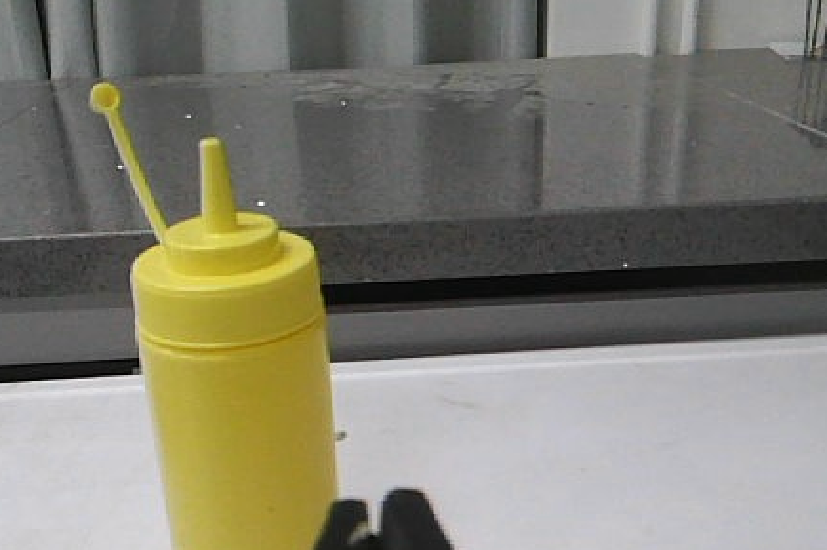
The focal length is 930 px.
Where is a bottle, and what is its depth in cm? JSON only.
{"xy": [227, 303], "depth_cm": 26.8}
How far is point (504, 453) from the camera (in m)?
0.479
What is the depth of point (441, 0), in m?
1.167
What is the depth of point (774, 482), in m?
0.440
